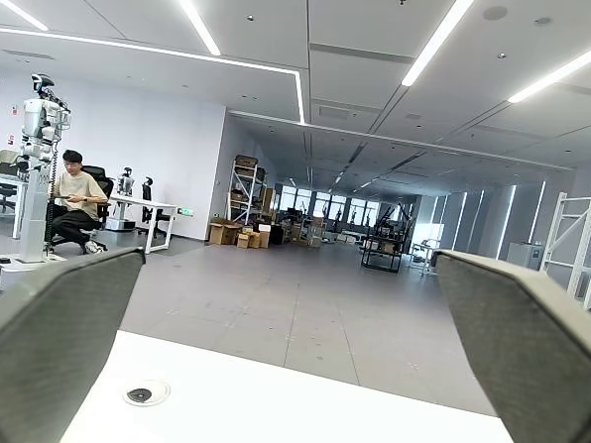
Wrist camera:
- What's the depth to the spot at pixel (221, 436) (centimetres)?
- Around 33.3 cm.
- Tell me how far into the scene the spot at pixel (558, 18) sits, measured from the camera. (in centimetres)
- Around 206.9 cm.
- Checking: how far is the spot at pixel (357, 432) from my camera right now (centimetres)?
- Around 38.1 cm.
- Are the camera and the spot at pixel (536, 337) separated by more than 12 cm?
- No.
